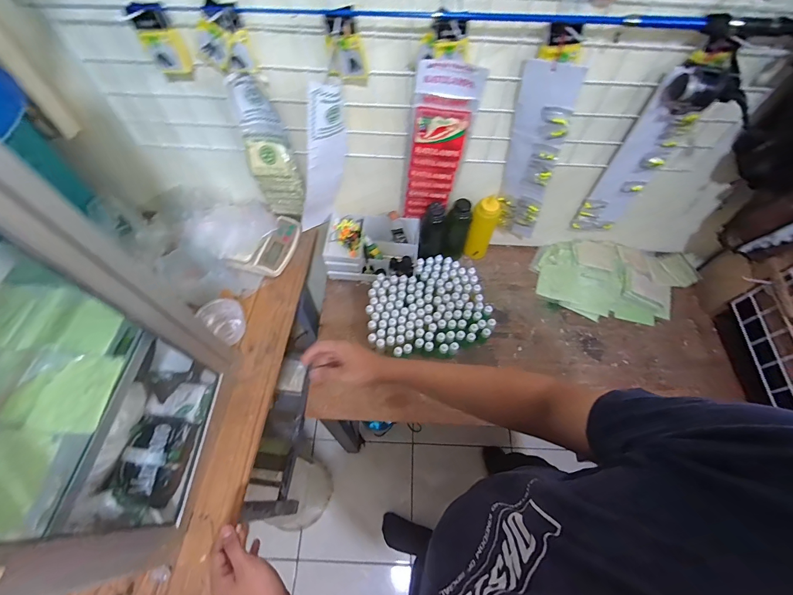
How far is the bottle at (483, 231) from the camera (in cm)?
92.7
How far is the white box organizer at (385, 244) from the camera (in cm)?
92.6
